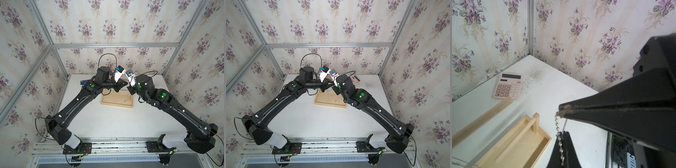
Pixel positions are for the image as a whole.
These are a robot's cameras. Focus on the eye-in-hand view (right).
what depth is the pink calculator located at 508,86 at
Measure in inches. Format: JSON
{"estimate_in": 20.0}
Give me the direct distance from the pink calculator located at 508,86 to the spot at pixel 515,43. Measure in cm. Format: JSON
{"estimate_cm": 29.3}
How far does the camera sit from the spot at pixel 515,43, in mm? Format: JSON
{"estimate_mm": 634}
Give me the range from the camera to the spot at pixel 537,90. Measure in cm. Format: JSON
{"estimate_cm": 56.4}
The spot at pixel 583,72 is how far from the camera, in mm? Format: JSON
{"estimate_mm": 729}
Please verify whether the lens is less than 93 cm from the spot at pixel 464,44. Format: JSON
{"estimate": true}
